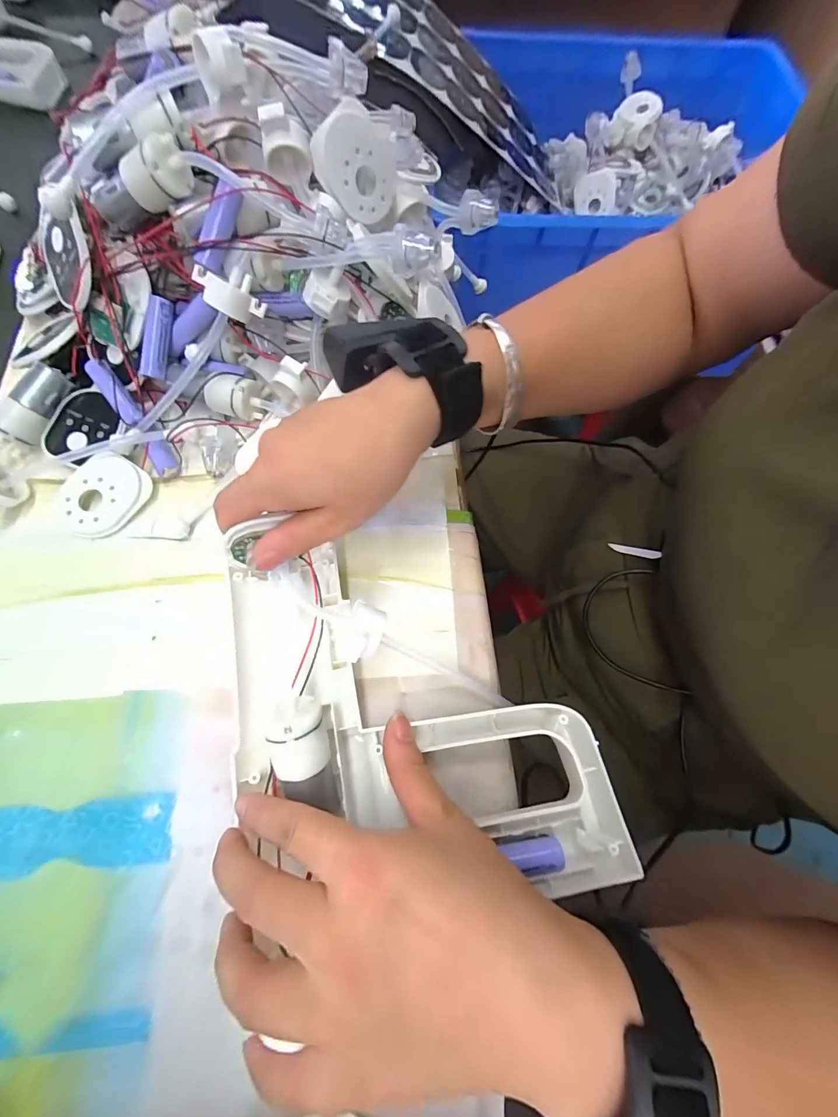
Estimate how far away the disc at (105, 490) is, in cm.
27.1
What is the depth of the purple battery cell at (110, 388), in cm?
28.0
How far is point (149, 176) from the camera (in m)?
0.227
